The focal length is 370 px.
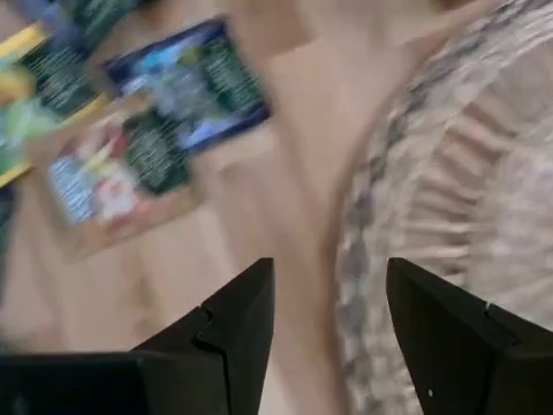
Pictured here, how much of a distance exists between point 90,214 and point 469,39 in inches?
8.93

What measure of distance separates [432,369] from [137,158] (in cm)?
17.0

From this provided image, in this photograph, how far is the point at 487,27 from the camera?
0.20 meters

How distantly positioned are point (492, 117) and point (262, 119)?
12.7 cm

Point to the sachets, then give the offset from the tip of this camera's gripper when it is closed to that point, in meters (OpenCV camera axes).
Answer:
[122, 173], offset (-0.097, -0.036, 0.089)

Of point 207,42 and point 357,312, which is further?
point 207,42

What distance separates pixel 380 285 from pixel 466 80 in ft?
0.41

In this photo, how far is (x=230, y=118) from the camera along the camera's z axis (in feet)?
0.66

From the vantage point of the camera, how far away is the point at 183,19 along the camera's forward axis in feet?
0.70

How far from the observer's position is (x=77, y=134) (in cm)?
20.3

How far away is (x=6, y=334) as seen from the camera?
19.4 centimetres

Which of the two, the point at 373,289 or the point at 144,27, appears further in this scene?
the point at 144,27

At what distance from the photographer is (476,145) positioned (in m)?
0.20

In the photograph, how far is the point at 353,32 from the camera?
0.690 feet

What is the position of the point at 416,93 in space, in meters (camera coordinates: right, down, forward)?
(0.077, -0.063, 0.201)

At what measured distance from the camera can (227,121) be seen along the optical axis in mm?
202

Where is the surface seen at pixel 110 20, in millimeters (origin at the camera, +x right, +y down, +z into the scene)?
(-89, -101, 206)
